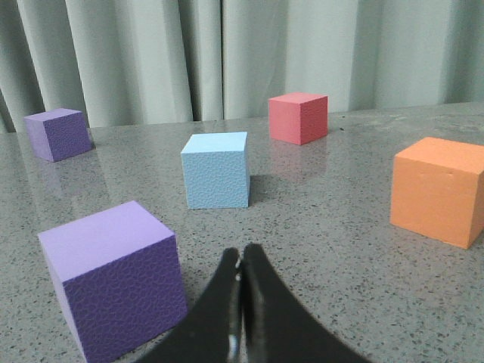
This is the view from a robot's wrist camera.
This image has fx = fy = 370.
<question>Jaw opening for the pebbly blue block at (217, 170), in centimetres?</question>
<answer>6.2 cm</answer>
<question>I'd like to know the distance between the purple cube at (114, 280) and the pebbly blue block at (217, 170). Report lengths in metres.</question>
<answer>0.172 m</answer>
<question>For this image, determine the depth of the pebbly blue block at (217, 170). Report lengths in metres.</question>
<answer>0.352 m</answer>
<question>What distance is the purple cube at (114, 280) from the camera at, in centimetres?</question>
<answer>19.7 cm</answer>
